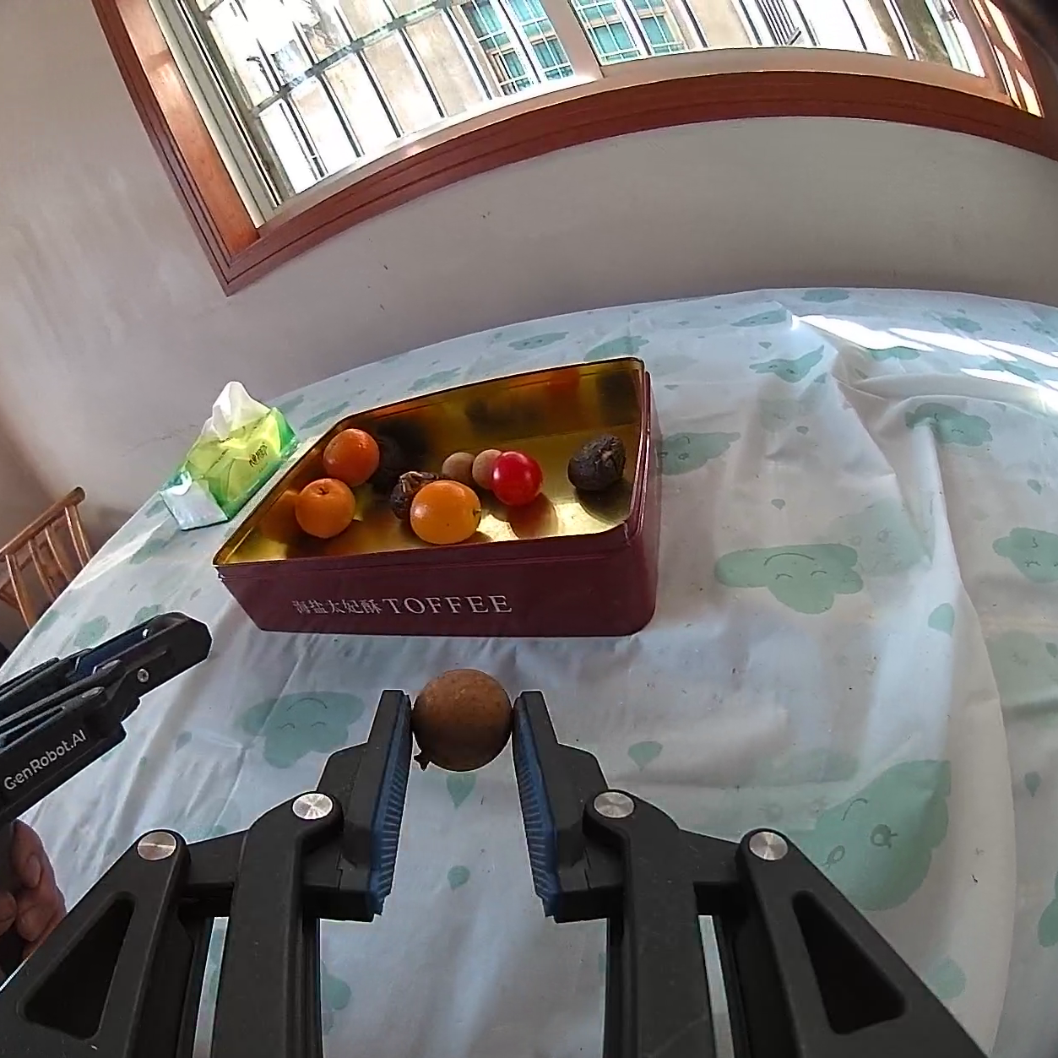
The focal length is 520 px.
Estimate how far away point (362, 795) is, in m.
0.082
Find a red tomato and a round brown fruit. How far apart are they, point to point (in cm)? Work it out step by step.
Red tomato: pixel (517, 478), depth ≈ 28.3 cm
Round brown fruit: pixel (461, 714), depth ≈ 11.3 cm
Difference across the image ≈ 9.0 cm
Depth difference = 28.3 - 11.3 = 17.0 cm
Distance = sqrt(difference across the image^2 + depth difference^2) = sqrt(9.0^2 + 17.0^2) = 19.2 cm
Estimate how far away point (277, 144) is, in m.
0.767
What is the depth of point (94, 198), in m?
0.766
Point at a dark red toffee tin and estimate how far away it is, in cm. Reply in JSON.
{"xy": [569, 561], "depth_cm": 18.4}
